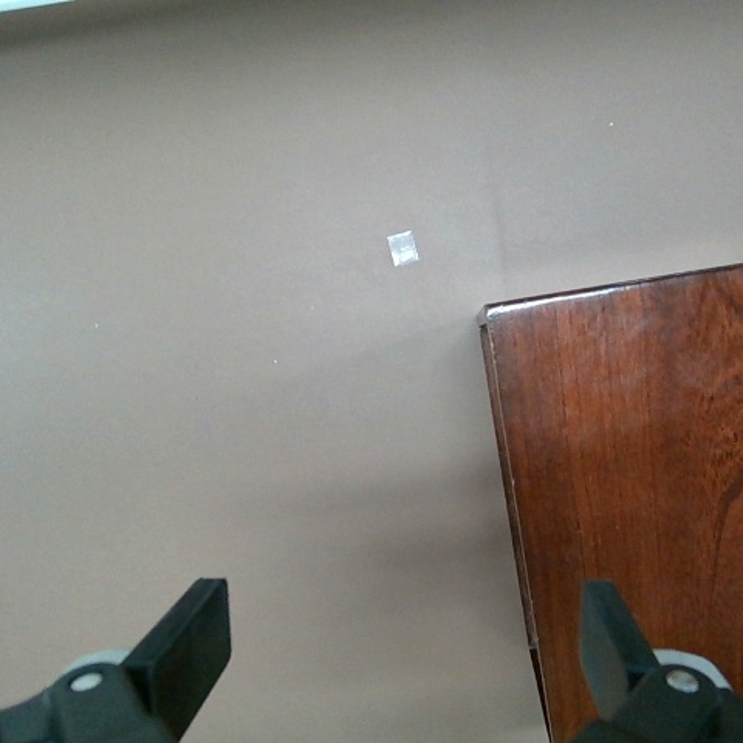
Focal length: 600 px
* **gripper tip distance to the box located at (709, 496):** 27.8 centimetres
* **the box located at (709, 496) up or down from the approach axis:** down
